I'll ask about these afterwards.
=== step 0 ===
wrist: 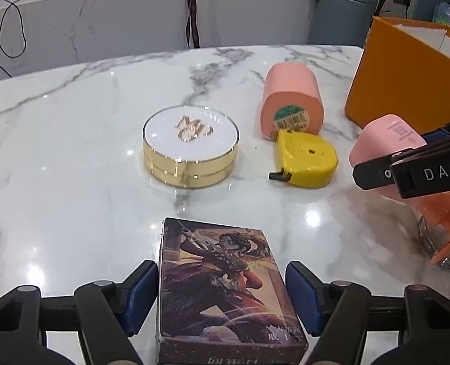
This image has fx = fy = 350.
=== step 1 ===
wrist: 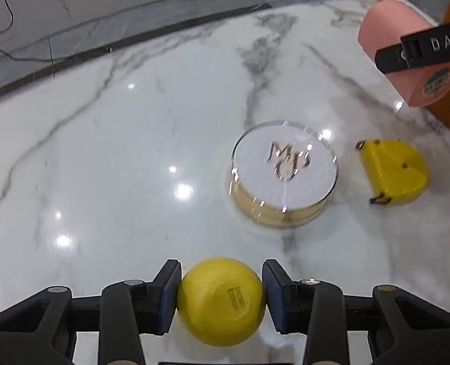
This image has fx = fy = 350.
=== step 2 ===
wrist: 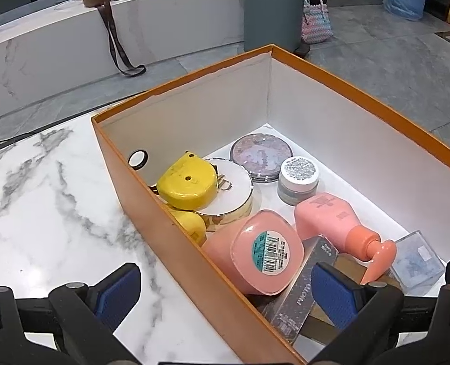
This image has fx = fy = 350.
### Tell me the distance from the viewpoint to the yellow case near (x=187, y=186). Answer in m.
0.319 m

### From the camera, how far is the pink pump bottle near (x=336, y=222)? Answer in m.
0.281 m

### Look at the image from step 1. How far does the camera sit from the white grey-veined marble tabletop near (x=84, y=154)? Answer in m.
0.276 m

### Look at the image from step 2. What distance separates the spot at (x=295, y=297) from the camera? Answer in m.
0.237 m

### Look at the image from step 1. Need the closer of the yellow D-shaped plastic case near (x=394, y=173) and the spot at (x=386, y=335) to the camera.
the spot at (x=386, y=335)

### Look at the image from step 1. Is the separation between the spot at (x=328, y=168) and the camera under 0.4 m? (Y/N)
Y

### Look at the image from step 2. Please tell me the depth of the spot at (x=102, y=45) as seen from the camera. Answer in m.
1.236 m

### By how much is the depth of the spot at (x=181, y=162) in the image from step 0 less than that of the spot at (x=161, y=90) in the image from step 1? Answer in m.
0.073 m

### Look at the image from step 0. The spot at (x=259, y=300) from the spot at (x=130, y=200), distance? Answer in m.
0.150 m

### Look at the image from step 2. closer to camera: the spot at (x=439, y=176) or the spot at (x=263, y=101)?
the spot at (x=439, y=176)

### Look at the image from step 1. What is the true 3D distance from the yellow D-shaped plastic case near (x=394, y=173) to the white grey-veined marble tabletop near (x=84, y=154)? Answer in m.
0.250 m

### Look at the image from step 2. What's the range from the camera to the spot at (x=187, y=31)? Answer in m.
1.363 m

